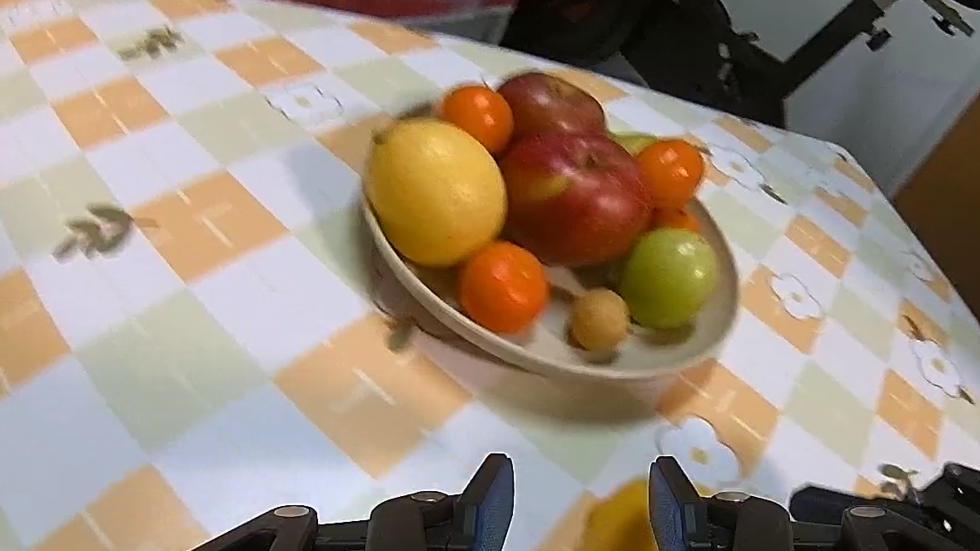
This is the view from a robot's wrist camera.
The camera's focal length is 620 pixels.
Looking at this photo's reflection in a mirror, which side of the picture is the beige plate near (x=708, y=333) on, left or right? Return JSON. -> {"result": "left"}
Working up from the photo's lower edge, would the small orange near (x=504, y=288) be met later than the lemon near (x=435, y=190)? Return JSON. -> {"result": "no"}
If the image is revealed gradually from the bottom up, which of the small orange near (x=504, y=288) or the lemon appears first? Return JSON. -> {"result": "the small orange"}
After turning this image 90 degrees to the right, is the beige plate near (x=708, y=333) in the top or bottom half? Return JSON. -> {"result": "bottom"}
